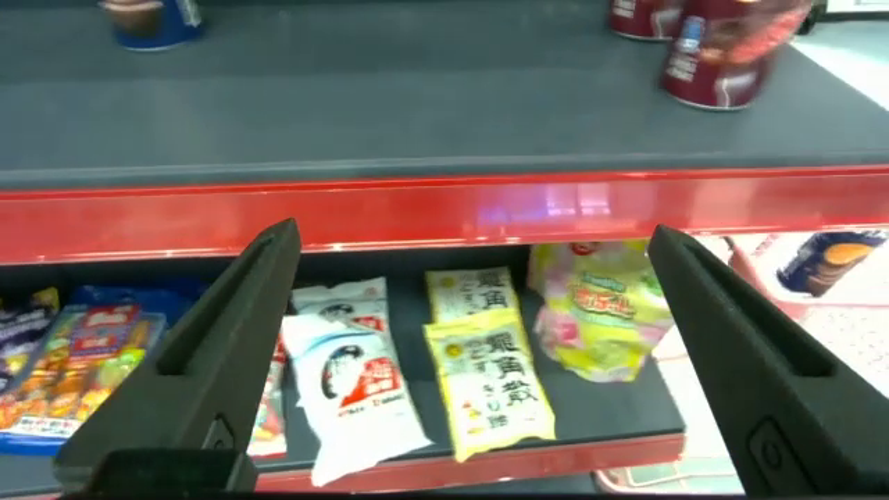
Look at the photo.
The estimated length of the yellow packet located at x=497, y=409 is 18.2 centimeters.
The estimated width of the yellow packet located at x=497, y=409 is 12.2 centimeters.
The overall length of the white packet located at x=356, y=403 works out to 19.4 centimeters.
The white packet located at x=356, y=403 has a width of 12.4 centimeters.
